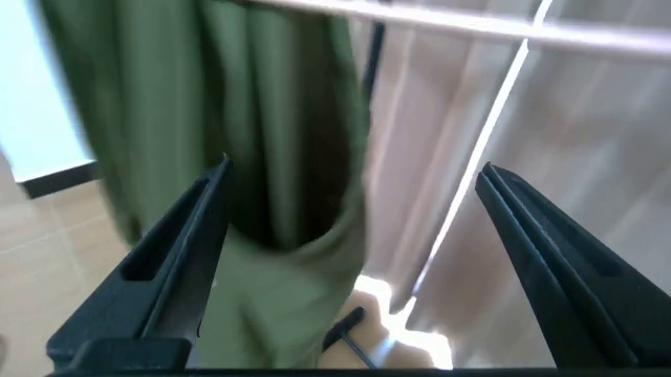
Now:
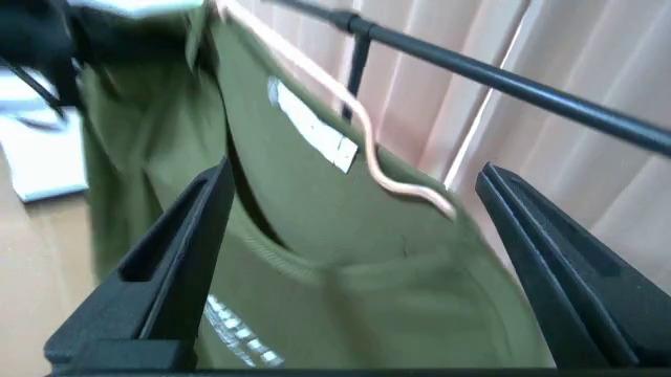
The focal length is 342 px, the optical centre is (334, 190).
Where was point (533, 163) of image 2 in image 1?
[610, 78]
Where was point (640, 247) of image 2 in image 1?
out of view
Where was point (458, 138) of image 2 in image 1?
[509, 59]
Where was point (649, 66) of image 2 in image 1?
out of view
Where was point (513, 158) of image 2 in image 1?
[582, 75]
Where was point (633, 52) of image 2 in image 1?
out of view
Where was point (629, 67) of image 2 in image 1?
out of view
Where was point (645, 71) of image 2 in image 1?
out of view
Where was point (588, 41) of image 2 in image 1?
out of view
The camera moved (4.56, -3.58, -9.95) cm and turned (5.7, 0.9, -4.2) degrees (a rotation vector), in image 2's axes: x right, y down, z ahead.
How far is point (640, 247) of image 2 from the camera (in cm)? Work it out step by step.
Same point in image 1: out of view, so can't triangulate
Depth by eye ≈ 53.3 cm
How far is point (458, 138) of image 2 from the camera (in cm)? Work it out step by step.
Same point in image 1: (509, 59)
Lens distortion: small
Without the rotation = (509, 59) rotated by (-5.7, -0.9, 4.2) degrees = (505, 110)
Shift in x = 505 - 458 = 47 px
Pixels from centre = 505 - 334 = 171 px
Depth = (focal length × move right - pixels from centre × move ahead) / shift = (342 × 4.56 - 171 × (-9.95)) / 47 = (1559.52 - (-1701.45)) / 47 = 3260.97 / 47 = 69.4 cm
